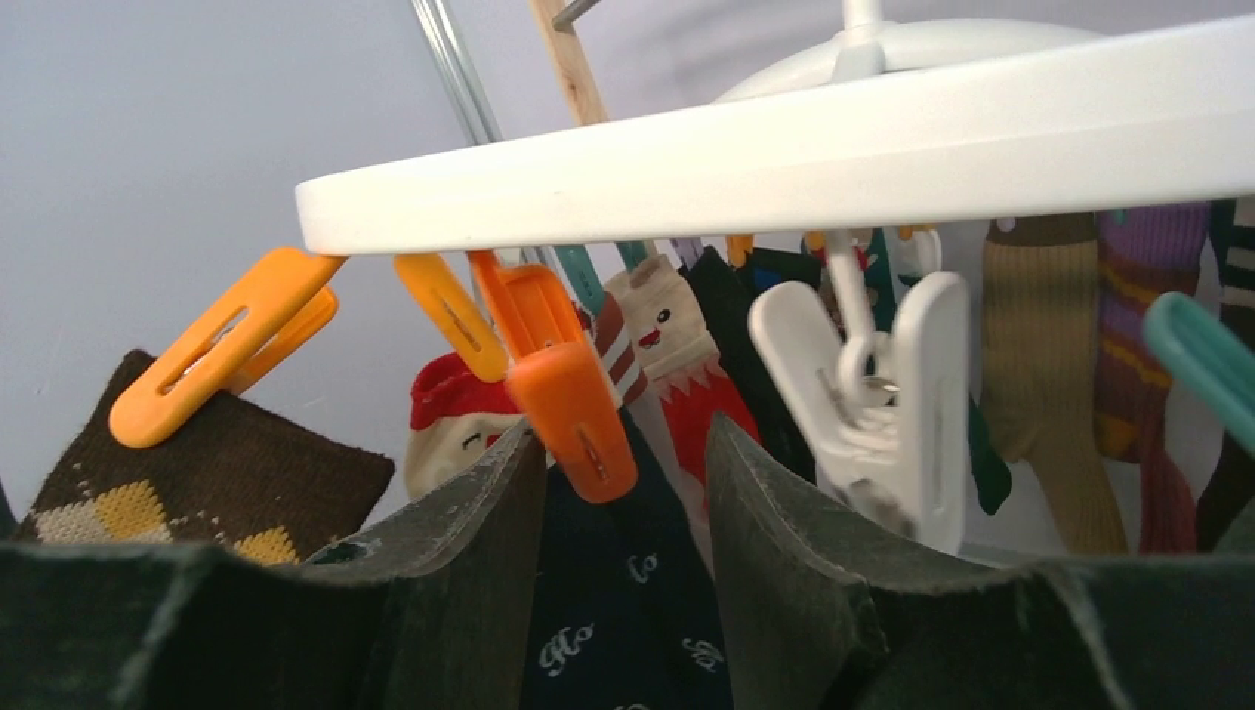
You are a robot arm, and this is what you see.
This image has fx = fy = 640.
Question: Give me the width of the orange clothespin at (555, 380), please. Report lengths in cm.
Answer: Approx. 1.7 cm.

Question: how far away is the orange clip at (276, 306) from the camera in this shot
Report lengths in cm.
Answer: Approx. 15.6 cm.

Question: Please, the length of the orange clothespin at (555, 380) (cm)?
Answer: Approx. 4.9 cm.

Question: What's the range from the camera to the orange clothespin at (555, 380) (cm)?
Answer: Approx. 11.8 cm.

